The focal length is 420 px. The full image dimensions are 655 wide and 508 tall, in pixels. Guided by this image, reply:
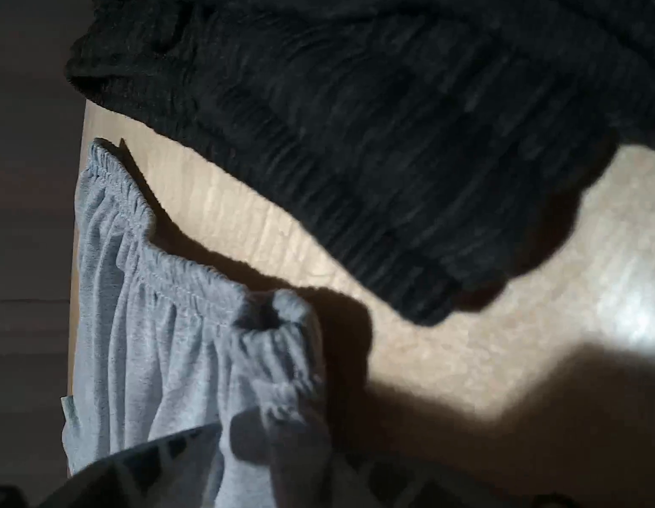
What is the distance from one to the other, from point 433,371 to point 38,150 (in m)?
0.94

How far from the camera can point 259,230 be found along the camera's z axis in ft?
0.45

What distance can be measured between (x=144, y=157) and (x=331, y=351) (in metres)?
0.17

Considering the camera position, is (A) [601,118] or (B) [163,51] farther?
(B) [163,51]

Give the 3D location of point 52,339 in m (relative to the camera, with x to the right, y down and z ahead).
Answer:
(-0.666, 0.195, 0.901)

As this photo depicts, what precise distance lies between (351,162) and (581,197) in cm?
3.8

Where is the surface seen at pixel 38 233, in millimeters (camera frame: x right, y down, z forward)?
(-622, -58, 816)

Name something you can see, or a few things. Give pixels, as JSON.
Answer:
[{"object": "grey waistband", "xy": [270, 355]}]

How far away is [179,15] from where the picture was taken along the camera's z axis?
5.61 inches

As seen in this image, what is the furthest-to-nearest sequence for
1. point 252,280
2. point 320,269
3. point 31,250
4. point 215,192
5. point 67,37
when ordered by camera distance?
point 31,250 → point 67,37 → point 215,192 → point 252,280 → point 320,269

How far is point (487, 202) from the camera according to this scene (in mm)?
57

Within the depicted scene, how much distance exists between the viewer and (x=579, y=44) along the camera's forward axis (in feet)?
0.15

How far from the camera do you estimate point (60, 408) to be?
3.152 feet

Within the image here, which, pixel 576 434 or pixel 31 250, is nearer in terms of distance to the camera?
pixel 576 434

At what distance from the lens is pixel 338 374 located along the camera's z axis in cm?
10.4

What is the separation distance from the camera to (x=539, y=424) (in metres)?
0.07

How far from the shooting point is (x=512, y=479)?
0.231ft

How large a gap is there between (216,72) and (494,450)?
4.22 inches
